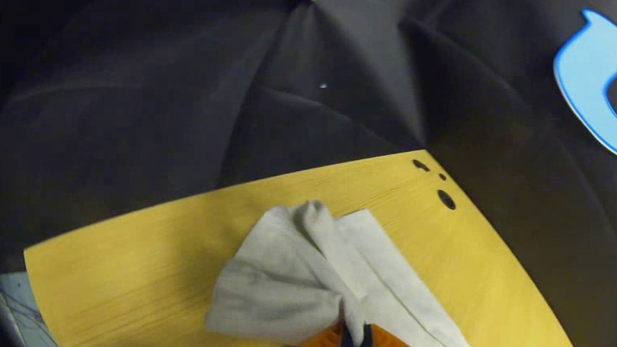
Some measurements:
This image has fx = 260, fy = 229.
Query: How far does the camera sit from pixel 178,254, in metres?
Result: 0.176 m.
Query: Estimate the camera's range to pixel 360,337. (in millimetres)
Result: 103 mm.
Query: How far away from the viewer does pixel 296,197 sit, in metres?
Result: 0.287 m.
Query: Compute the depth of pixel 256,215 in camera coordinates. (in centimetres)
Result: 24.1 cm.
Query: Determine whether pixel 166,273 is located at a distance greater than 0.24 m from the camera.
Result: No.
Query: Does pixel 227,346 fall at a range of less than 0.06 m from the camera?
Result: No.
